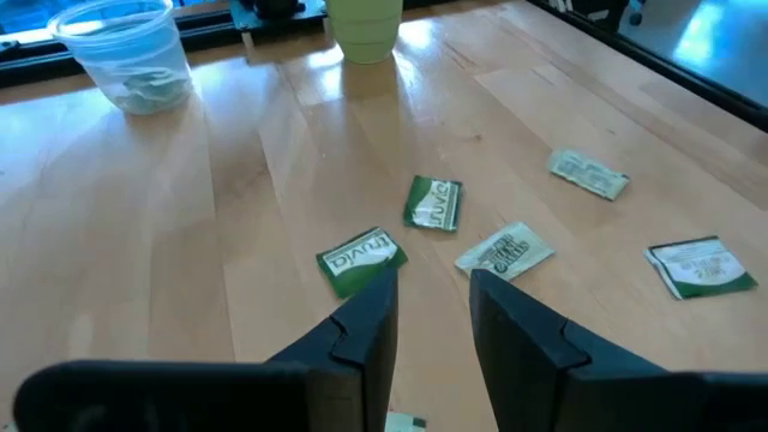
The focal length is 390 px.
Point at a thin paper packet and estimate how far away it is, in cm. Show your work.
Pixel: (513, 250)
Endpoints: (491, 237), (515, 275)
Size in the image = √((515 − 491)² + (275 − 237)²) = 45 px
Real size ≈ 3.2 cm
Depth = focal length × real size / size in the image = 390 × 3.2 / 45 = 27.7 cm
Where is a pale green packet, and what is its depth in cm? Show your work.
Pixel: (430, 211)
Endpoints: (407, 199), (458, 206)
Size in the image = √((458 − 407)² + (206 − 199)²) = 51 px
Real size ≈ 4.0 cm
Depth = focal length × real size / size in the image = 390 × 4.0 / 51 = 30.6 cm
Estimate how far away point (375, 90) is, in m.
0.417
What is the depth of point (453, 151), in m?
0.343
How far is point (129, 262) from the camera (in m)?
0.272
